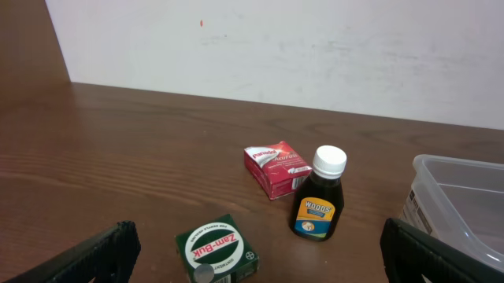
Would the jaws have to travel up or down in the wrist-cam image to be aimed directly at the green box located at (219, 256)?

down

Quick check: fingertips to the container located at (468, 203), along the approach axis, how far? A rough figure will do.

16cm

How much reach is still needed along the approach axis to get level with the red-and-white packet located at (277, 166)? A rough figure will do.

23cm

Is the green box located at (219, 256) on the left or right of the gripper as seen in the photo?

left

For the next grasp on the container located at (468, 203), shift left or shift right?

right

My fingers vs the red-and-white packet located at (277, 166): how far apart, left to right? A rough figure will do.

right: 3cm

The green box located at (219, 256) — how far ahead of the fingertips along the approach axis? A rough figure will do.

10cm

